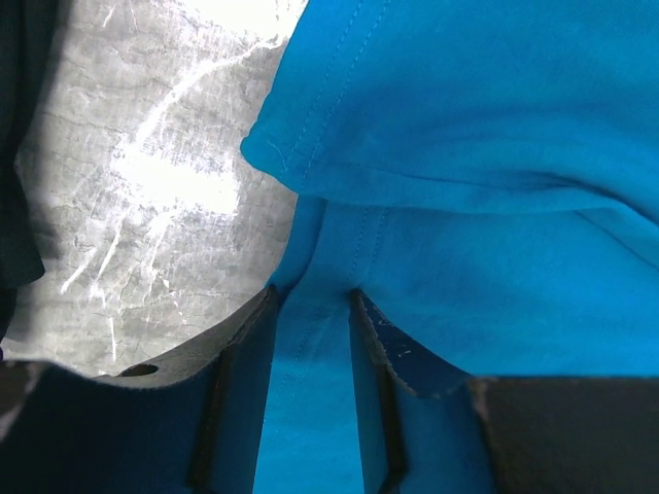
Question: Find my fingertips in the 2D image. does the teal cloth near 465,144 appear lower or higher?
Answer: In the 2D image, the teal cloth near 465,144 appears higher than the fingertips.

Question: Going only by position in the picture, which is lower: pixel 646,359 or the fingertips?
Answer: Pixel 646,359 is lower in the picture.

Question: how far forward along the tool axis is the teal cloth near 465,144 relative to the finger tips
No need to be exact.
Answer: Something like 0.03 m.

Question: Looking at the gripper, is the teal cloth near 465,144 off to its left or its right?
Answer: I'm going with right.

